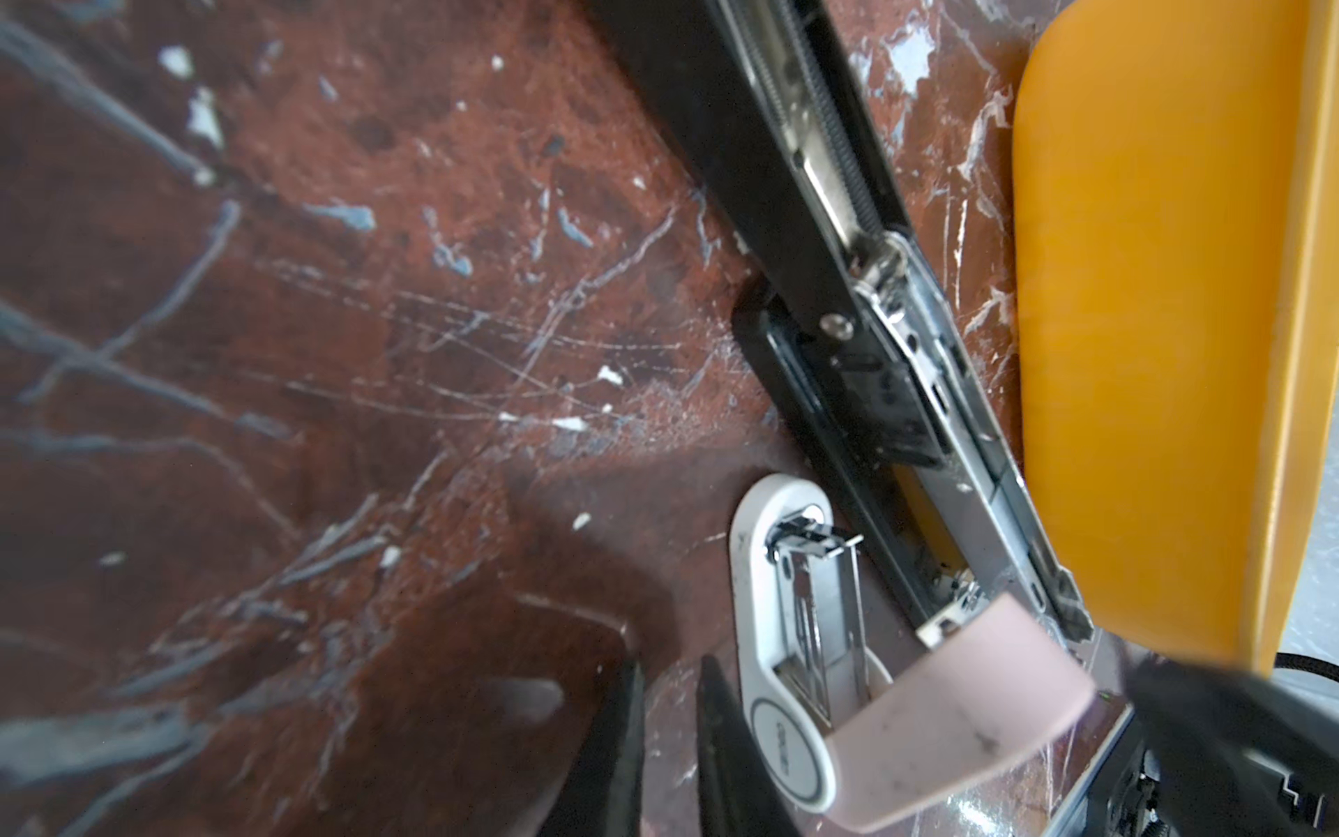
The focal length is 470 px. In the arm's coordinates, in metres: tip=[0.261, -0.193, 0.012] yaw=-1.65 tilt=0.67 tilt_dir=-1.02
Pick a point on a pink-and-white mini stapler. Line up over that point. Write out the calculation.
Pink-and-white mini stapler: at (754, 579)
Going straight down, the gripper lands at: (646, 670)
Gap right in the image ~ 0.023 m
Gap up in the image ~ 0.017 m
Image right, in the arm's axes = (cos(yaw), sin(yaw)) = (cos(-1.65), sin(-1.65)) = (-0.079, -0.997)
Image up, in the arm's axes = (-sin(yaw), cos(yaw)) = (0.997, -0.079)
Move = gap right * image right + gap up * image up = 0.023 * (-0.079, -0.997) + 0.017 * (0.997, -0.079) = (0.015, -0.024) m
Goal = tip + move = (0.261, -0.193) + (0.015, -0.024) = (0.276, -0.217) m
Length of the move = sqrt(0.015**2 + (-0.024)**2) = 0.028 m
Lined up already (within 0.02 m)? 0.028 >= 0.02, so no
